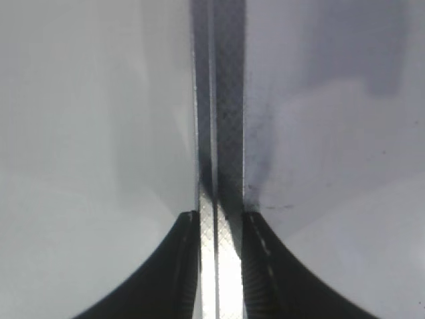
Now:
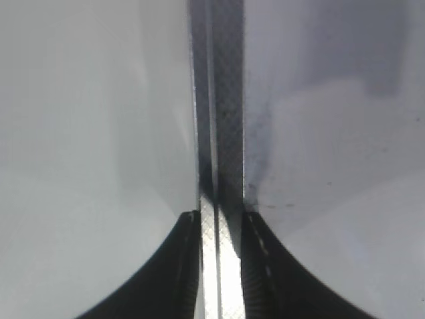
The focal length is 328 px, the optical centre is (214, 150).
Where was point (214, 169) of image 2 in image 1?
[214, 169]
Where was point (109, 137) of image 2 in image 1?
[109, 136]
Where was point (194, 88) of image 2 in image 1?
[196, 88]
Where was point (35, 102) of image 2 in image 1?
[34, 101]
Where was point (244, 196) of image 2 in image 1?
[244, 197]
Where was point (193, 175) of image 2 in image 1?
[193, 176]
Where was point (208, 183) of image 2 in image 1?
[208, 183]
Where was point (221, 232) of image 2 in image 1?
[219, 233]
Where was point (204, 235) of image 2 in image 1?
[203, 235]
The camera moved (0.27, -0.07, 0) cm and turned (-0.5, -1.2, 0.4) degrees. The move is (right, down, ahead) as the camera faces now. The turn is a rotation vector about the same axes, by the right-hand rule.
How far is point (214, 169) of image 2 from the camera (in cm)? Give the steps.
In image 1: (214, 169)
Lens distortion: small
Corrected for the turn = (214, 169) rotated by (0.5, 1.2, -0.4) degrees = (221, 166)
Disparity in x = 221 - 214 = 7 px, too small to triangulate
Estimated depth: about 11.4 cm
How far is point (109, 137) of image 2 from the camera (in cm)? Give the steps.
In image 1: (109, 136)
Lens distortion: small
Corrected for the turn = (109, 136) rotated by (0.5, 1.2, -0.4) degrees = (116, 134)
Disparity in x = 116 - 109 = 7 px, too small to triangulate
Estimated depth: about 11.4 cm
